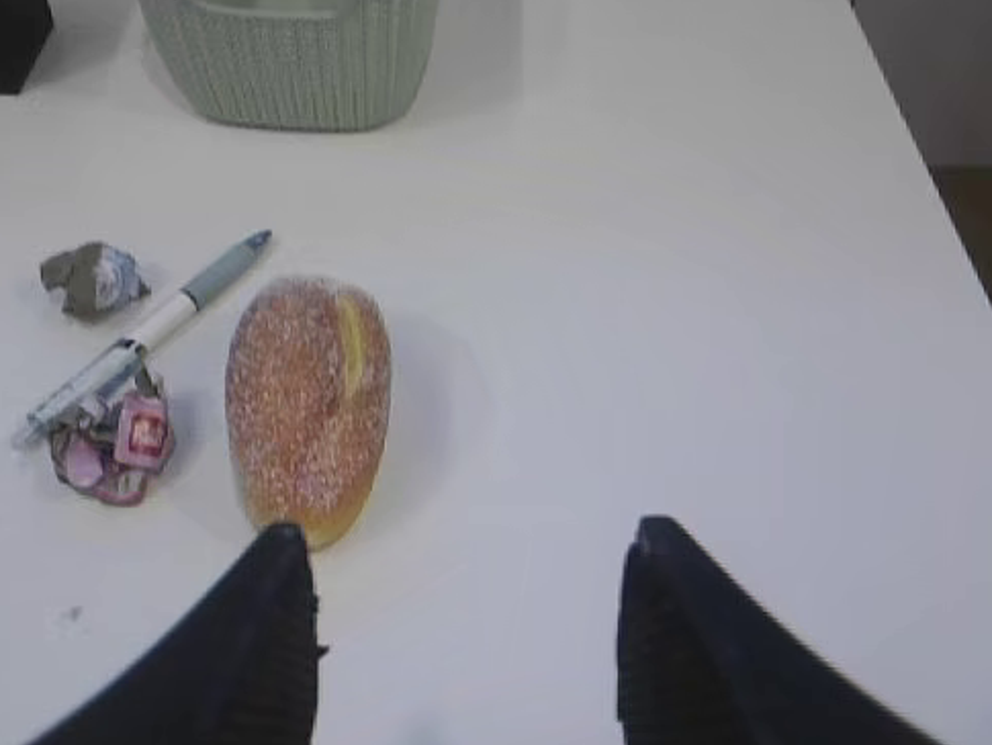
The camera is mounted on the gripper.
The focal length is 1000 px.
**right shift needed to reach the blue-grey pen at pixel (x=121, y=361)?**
No

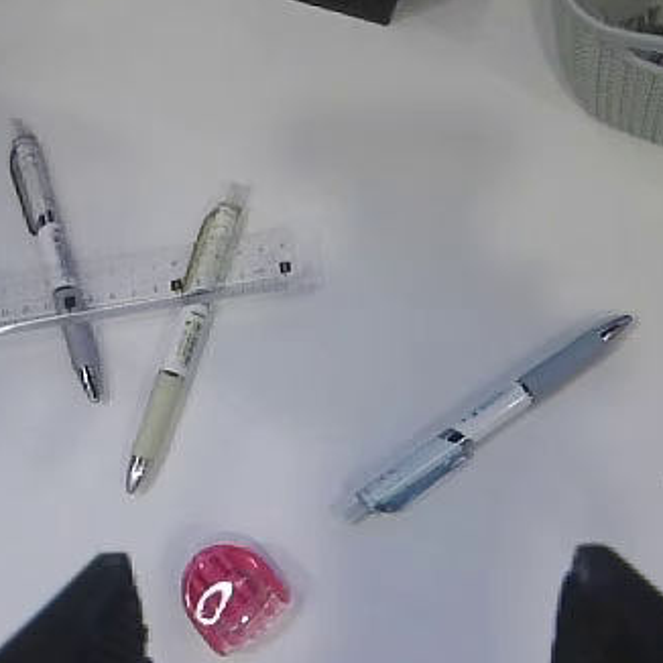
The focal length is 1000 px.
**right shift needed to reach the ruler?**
No

